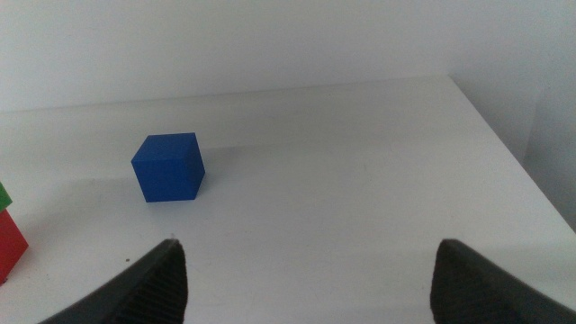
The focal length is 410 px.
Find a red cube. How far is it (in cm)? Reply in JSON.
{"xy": [10, 243], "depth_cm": 35.4}
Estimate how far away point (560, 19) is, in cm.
57.2
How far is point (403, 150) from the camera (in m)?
0.461
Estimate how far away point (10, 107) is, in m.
0.688
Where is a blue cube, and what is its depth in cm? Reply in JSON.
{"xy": [168, 168], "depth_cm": 39.5}
